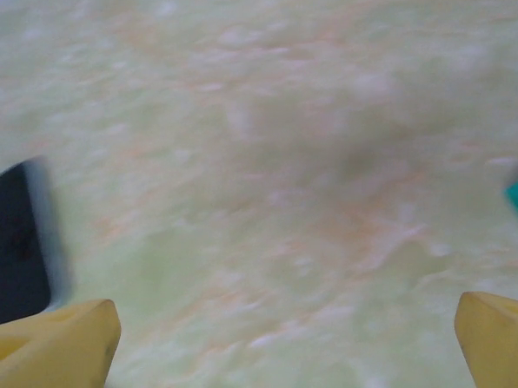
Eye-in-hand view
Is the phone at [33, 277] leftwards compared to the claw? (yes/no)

yes

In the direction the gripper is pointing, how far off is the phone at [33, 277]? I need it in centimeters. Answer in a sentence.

Measured along the approach axis, the fingertips are short of the phone at [33, 277] by 14.4 cm.

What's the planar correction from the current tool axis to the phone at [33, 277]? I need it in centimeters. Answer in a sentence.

The alignment correction needed for the phone at [33, 277] in the tool frame is 20.2 cm to the left and 11.3 cm down.

